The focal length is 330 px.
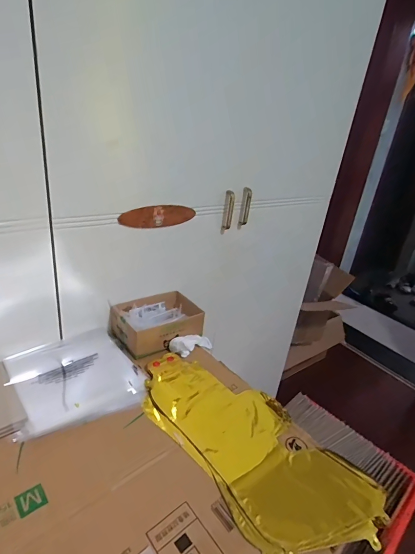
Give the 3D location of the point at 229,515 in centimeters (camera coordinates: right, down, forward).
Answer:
(3.0, 32.6, 45.3)

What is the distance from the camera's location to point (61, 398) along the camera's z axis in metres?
0.58

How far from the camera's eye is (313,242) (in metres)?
1.20

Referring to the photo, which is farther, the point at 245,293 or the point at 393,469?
the point at 245,293

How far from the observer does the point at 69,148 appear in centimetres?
77.2

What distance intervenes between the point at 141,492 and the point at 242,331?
114.5cm

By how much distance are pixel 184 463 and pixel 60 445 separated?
0.630 feet

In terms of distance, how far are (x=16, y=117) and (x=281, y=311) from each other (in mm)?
1129

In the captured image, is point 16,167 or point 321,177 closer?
point 16,167

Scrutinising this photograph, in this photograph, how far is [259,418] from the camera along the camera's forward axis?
59.7cm

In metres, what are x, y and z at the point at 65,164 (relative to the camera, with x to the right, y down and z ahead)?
(-0.338, -0.268, 0.791)

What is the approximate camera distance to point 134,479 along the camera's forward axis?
47.8 centimetres

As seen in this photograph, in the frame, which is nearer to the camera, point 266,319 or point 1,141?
point 1,141

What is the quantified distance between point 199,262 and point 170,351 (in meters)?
0.83

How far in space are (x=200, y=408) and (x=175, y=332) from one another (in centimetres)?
20.0

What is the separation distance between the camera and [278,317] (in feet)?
4.74

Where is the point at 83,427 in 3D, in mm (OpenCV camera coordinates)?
(-202, 245, 540)

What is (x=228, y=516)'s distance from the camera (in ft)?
1.48

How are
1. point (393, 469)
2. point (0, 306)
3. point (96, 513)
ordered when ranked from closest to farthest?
point (96, 513) → point (0, 306) → point (393, 469)

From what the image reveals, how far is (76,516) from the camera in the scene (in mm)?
431

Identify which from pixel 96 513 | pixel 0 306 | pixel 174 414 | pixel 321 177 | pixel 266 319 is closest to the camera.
pixel 96 513

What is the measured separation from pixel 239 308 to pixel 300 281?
1.125 ft

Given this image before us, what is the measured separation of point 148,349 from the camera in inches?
28.03
